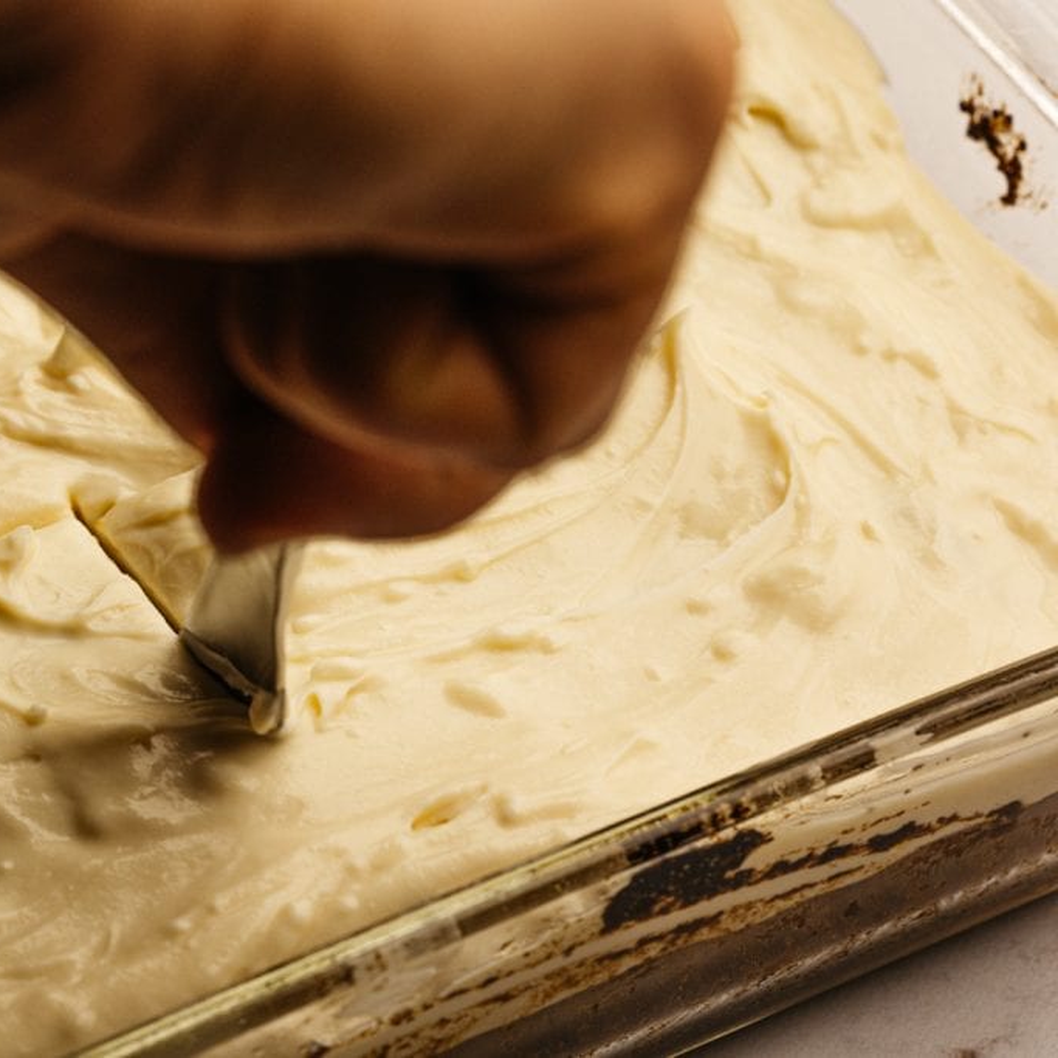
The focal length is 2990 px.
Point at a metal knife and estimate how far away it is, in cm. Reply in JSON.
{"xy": [247, 629], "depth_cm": 53.7}
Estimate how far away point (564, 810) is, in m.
0.527
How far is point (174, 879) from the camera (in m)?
0.516
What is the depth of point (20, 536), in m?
0.566
